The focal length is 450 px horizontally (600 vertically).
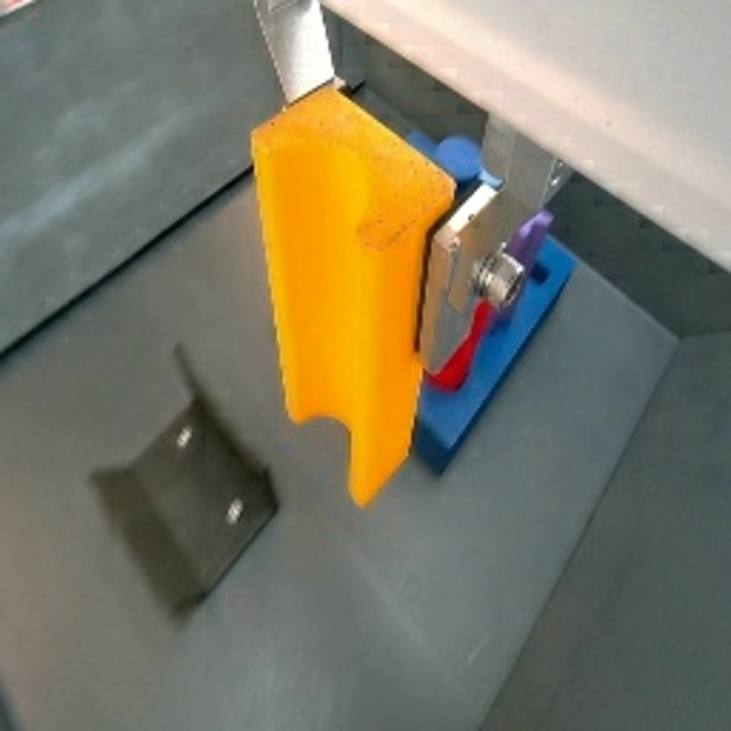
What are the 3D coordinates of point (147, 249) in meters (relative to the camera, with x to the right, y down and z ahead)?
(-0.246, -0.102, 0.520)

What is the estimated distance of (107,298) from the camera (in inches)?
19.26

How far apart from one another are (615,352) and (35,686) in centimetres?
58.4

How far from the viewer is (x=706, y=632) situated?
0.292 meters

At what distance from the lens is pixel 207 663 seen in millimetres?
349

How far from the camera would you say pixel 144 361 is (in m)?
0.459

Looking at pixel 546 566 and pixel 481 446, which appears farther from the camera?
pixel 481 446

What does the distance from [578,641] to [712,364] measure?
0.269 meters

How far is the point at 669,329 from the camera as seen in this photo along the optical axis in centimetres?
49.8

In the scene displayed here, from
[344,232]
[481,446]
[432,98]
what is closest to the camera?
[344,232]

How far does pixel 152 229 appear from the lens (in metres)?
0.513

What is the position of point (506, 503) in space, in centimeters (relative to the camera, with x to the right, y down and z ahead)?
(13.9, 9.7, 41.3)

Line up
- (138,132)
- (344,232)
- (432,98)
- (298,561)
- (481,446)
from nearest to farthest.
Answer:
(344,232) < (298,561) < (481,446) < (138,132) < (432,98)

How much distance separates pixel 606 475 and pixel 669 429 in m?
0.065

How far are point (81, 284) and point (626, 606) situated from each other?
0.559m

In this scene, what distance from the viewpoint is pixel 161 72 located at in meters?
0.518

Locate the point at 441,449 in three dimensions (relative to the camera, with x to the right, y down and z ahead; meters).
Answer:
(0.074, 0.056, 0.391)

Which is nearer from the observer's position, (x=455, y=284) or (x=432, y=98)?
(x=455, y=284)

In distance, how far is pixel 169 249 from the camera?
0.521 metres

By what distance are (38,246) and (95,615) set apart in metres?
0.290

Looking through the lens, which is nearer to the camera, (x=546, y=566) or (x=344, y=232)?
(x=344, y=232)

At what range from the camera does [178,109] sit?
52.7cm

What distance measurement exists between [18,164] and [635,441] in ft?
2.146
